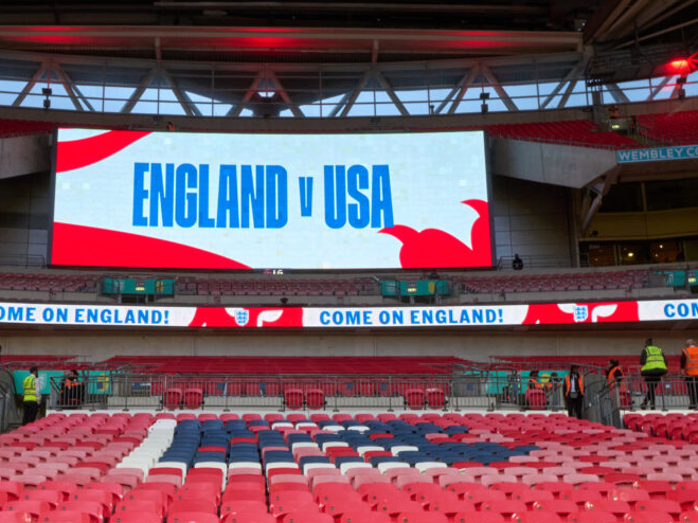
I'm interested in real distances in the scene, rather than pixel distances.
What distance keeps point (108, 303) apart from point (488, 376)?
14.3 m

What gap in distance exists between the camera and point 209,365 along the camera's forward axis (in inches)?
1087

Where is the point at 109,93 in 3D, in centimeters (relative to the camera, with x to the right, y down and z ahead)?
(-1116, -783, 3462)

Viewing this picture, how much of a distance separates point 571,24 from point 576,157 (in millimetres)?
7090

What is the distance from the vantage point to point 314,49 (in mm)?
33848

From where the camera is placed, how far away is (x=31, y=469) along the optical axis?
8.95m

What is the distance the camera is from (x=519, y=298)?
99.2ft

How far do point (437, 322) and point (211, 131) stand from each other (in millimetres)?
12441

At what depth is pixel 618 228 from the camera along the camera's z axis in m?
37.2

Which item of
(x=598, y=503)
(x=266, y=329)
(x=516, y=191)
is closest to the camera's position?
(x=598, y=503)

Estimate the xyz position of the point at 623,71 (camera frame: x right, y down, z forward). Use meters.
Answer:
(12.14, -8.48, 34.87)

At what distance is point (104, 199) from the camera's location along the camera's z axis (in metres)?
30.0

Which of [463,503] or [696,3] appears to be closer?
[463,503]

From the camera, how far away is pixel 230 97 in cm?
3532

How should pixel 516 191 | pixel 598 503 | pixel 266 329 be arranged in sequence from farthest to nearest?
pixel 516 191, pixel 266 329, pixel 598 503

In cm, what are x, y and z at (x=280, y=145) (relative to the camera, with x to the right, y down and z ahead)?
(-290, -488, 3182)

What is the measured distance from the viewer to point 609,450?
36.7 ft

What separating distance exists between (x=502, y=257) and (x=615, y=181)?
236 inches

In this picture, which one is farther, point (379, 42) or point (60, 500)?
point (379, 42)

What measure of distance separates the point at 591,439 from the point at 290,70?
26.6 m

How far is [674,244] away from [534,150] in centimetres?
945

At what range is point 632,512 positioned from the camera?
6740 mm

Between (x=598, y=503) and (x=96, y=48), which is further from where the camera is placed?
(x=96, y=48)
